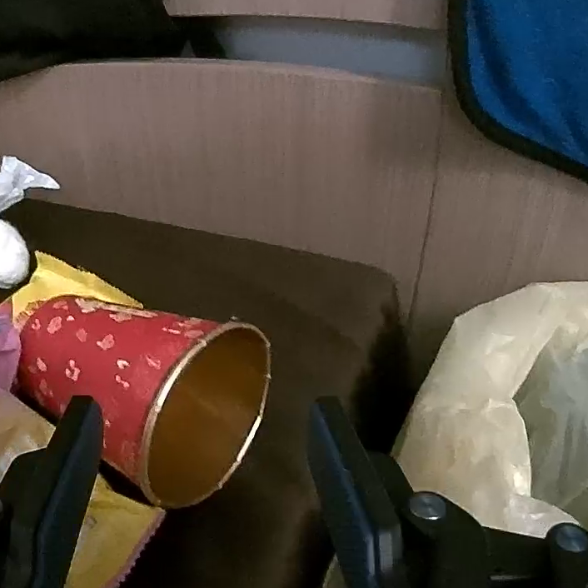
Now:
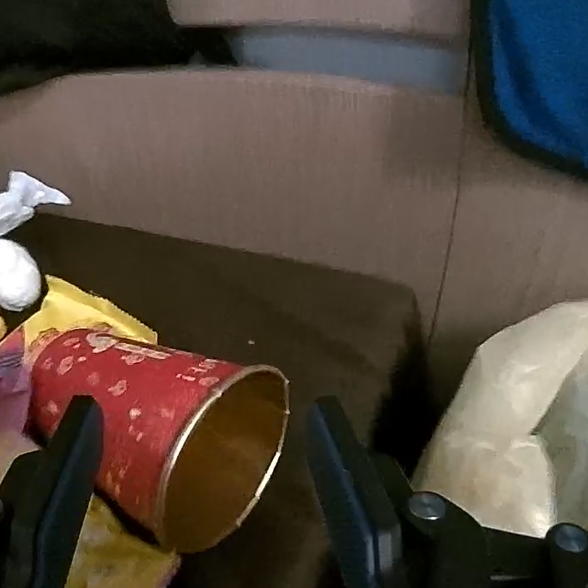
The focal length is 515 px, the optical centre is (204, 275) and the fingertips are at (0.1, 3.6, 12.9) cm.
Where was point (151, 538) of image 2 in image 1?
[136, 491]
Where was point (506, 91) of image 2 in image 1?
[483, 81]
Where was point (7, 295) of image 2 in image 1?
out of view
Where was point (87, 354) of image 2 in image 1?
[75, 314]
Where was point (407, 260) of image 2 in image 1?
[386, 243]
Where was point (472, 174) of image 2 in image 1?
[450, 161]
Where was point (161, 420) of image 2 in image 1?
[147, 369]
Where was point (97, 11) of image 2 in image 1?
[93, 3]
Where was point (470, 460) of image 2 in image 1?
[448, 421]
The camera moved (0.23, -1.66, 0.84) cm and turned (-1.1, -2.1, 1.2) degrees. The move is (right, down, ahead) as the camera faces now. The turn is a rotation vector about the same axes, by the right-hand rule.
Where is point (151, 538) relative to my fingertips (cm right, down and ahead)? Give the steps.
In image 1: (136, 491)
Lens distortion: too large to triangulate
Depth by eye ≈ 15.0 cm
Right of the camera ≈ -1.7 cm
Down from the camera ≈ 8.5 cm
Offset = (right, down, depth) − fingertips = (-1.7, 8.5, 15.0) − (0.1, 3.6, 12.9) = (-1.8, 4.9, 2.1) cm
Between the fingers? no
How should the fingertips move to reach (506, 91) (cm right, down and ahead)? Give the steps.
In image 1: (483, 81)
Lens distortion: too large to triangulate
Depth by eye ≈ 17.9 cm
Right of the camera ≈ 12.7 cm
Down from the camera ≈ -7.8 cm
Offset = (right, down, depth) − fingertips = (12.7, -7.8, 17.9) − (0.1, 3.6, 12.9) = (12.6, -11.4, 5.0) cm
Between the fingers? no
